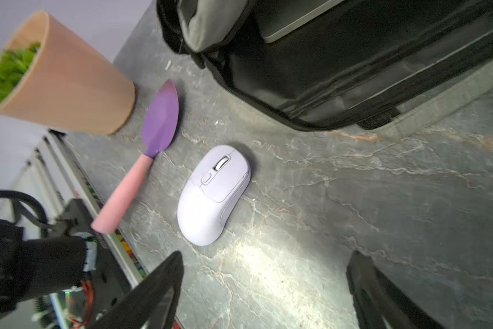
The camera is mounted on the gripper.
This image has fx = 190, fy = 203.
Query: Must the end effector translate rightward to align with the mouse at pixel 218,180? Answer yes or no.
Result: No
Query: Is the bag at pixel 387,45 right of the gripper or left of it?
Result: Right.
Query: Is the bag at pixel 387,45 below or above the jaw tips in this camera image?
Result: In the camera image, the bag at pixel 387,45 is above the jaw tips.
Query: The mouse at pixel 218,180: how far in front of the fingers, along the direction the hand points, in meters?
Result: Something like 0.102 m.
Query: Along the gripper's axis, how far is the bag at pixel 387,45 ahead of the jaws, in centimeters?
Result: Roughly 13.6 cm.
